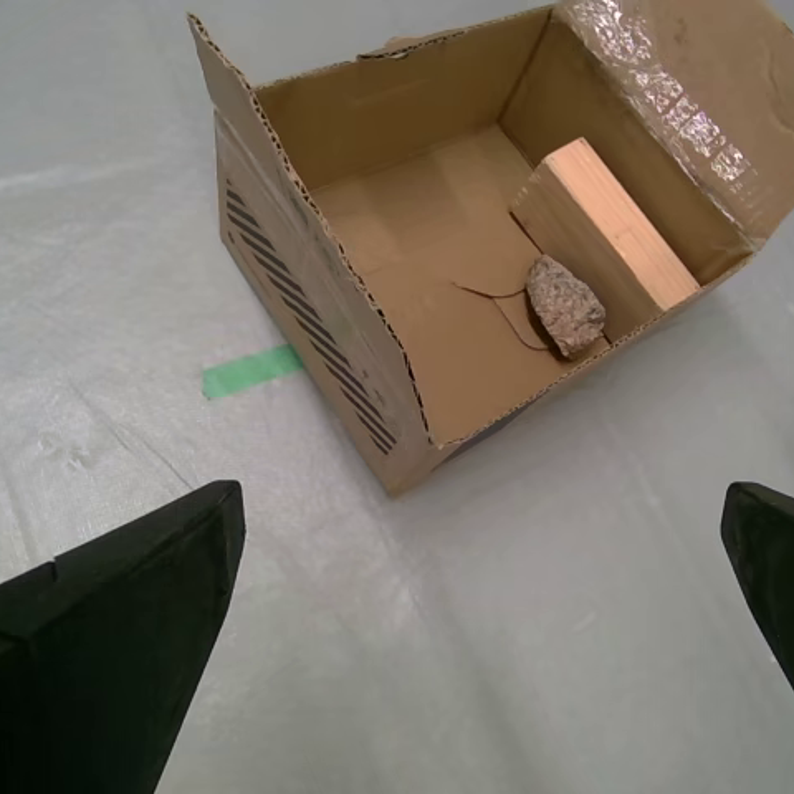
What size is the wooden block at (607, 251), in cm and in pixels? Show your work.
Physical size ≈ 12.2 cm
Opposite edges: (540, 164), (656, 315)
Size in the image = √((656 − 540)² + (315 − 164)²) = 190 px
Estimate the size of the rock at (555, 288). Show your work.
Physical size ≈ 6.8 cm
Opposite edges: (537, 260), (590, 342)
Size in the image = √((590 − 537)² + (342 − 260)²) = 98 px
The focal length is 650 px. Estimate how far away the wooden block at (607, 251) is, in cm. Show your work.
Distance from the camera = focal length × physical size ÷ size in the image = 650 × 12.2 ÷ 190 = 41.7 cm
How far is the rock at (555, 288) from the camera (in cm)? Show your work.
Distance from the camera = focal length × physical size ÷ size in the image = 650 × 6.8 ÷ 98 = 45.1 cm
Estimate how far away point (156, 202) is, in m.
0.416
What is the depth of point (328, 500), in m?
0.378
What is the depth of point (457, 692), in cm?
36.0
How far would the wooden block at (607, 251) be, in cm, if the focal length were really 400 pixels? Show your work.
Distance from the camera = focal length × physical size ÷ size in the image = 400 × 12.2 ÷ 190 = 25.7 cm
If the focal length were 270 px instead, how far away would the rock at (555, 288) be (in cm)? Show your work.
Distance from the camera = focal length × physical size ÷ size in the image = 270 × 6.8 ÷ 98 = 18.7 cm
